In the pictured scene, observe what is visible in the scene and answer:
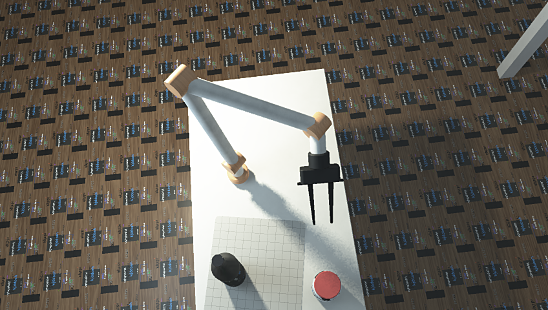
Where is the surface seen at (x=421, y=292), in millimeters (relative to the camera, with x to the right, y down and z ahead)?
(640, 601, 1922)

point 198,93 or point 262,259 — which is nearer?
point 198,93

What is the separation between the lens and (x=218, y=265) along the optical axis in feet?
3.595

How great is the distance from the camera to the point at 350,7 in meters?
2.501

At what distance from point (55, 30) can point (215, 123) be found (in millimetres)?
1854

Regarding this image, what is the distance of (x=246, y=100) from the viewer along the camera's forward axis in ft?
3.565

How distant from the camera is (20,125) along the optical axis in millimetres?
2329

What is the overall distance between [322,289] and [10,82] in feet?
6.982

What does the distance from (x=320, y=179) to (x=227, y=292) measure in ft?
1.571

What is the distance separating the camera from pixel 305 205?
4.764 feet

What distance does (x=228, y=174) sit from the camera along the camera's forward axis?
4.817 feet

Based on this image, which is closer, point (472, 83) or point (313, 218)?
point (313, 218)

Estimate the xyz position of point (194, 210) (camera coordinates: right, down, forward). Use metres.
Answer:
(-0.263, 0.183, 1.465)

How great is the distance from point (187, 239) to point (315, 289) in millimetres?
959

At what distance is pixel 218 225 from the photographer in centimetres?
144.0

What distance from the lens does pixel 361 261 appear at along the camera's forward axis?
6.508 feet

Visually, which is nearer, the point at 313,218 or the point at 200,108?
the point at 200,108
